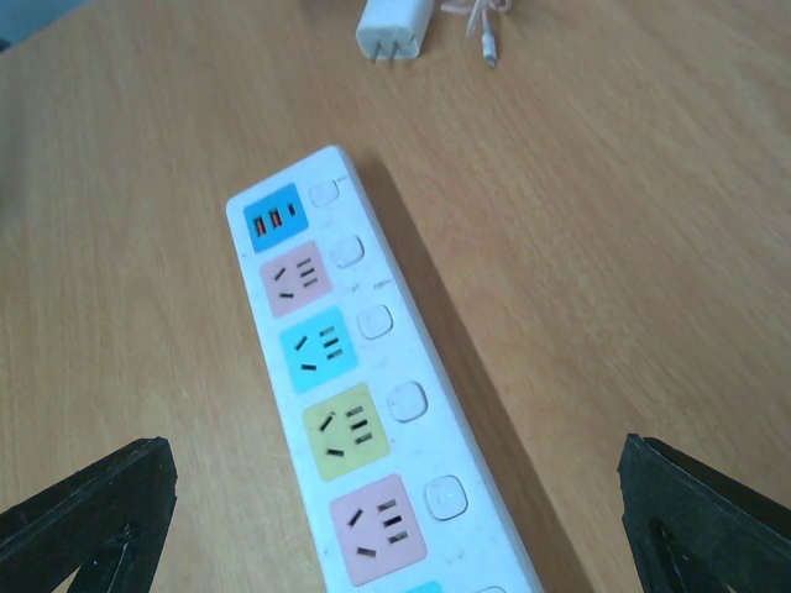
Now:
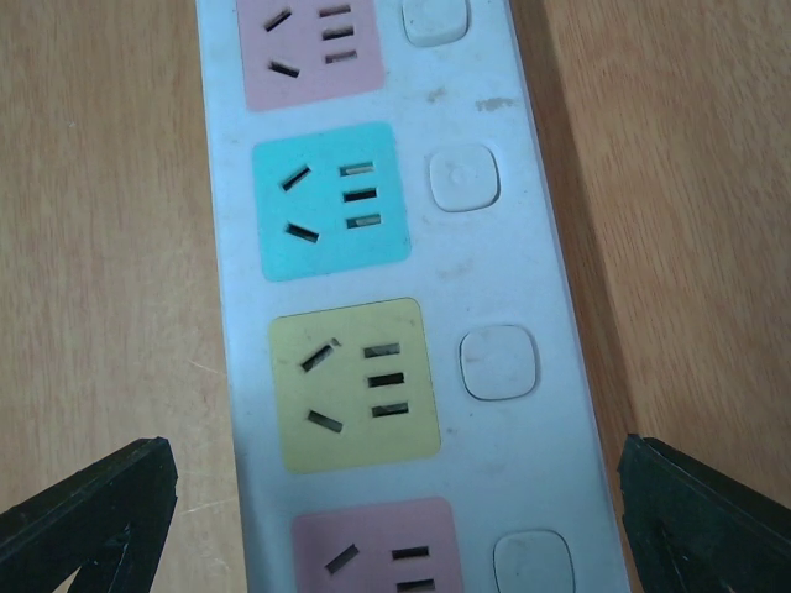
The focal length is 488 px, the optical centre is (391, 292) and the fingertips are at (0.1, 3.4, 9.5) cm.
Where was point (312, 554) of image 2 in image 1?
[341, 518]
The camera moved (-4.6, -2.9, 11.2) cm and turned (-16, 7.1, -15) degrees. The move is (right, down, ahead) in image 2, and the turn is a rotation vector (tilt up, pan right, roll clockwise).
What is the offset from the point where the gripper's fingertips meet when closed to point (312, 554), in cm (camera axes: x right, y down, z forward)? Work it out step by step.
Same point in image 1: (341, 518)
Lens distortion: small
With the camera's turn undone = (341, 518) rotated by (16, -7.1, 15) degrees = (248, 346)
Disparity in y = 346 - 554 = -208 px
Pixels from centre = 346 - 292 = 54 px
Depth = (focal length * move down - pixels from centre * move ahead) / disparity = (488 * (-2.9) - 54 * 11.2) / (-208) = (-1415.2 - 604.8) / (-208) = -2020 / (-208) = 9.7 cm
Right of the camera = (x - centre x) * depth / focal length = (312 - 391) * 9.7 / 488 = -1.6 cm
Down from the camera = (y - centre y) * depth / focal length = (554 - 292) * 9.7 / 488 = 5.2 cm
From the fingertips = (right, down, depth) - fingertips = (-1.6, 5.2, 9.7) - (0.1, 3.4, 9.5) = (-1.7, 1.8, 0.2) cm
Is that point where the fingertips would close? maybe
